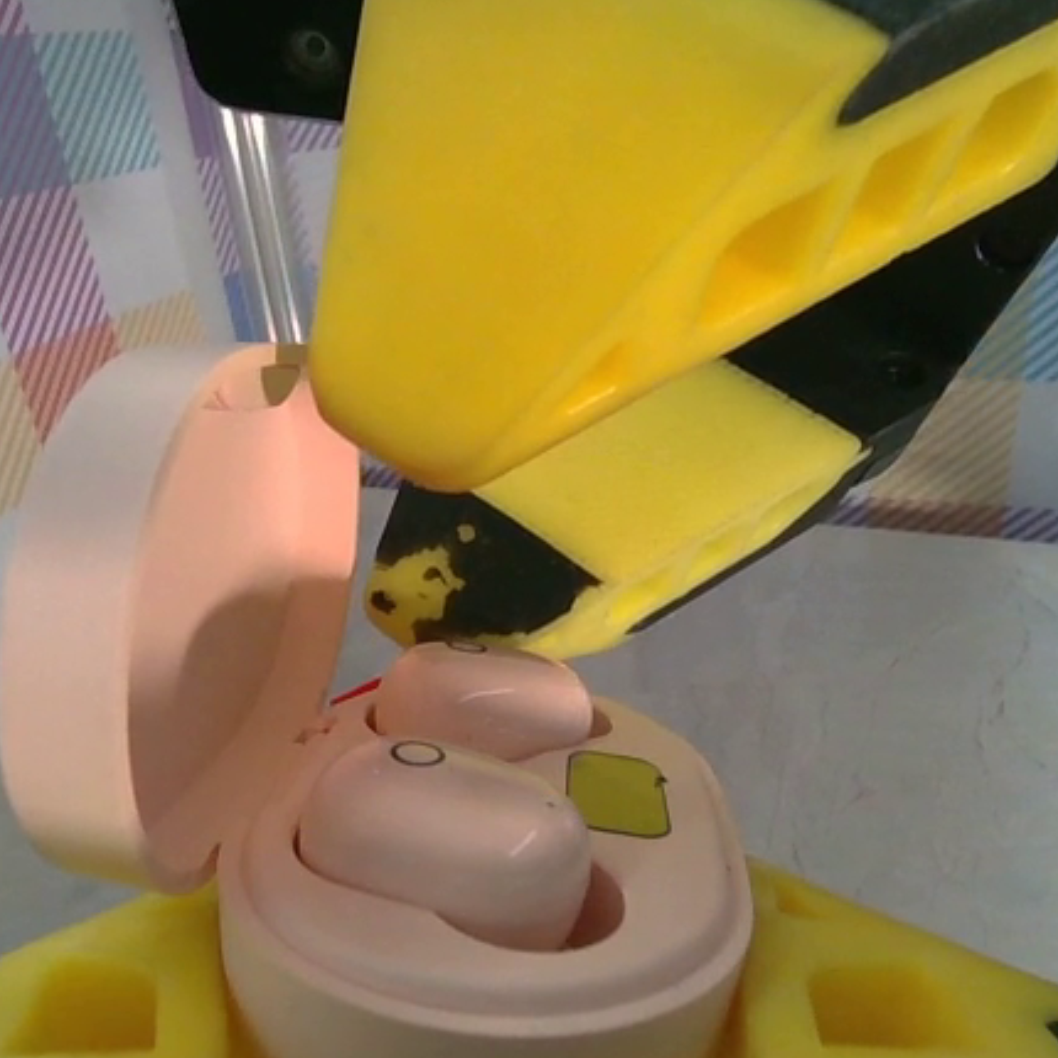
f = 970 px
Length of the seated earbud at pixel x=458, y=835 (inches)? Approximately 0.8 inches.
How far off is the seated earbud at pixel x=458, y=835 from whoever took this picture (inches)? Approximately 2.5 inches.
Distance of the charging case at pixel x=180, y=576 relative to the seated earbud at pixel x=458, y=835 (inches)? Approximately 1.3 inches.
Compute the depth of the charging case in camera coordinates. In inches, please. Approximately 3.1 inches.
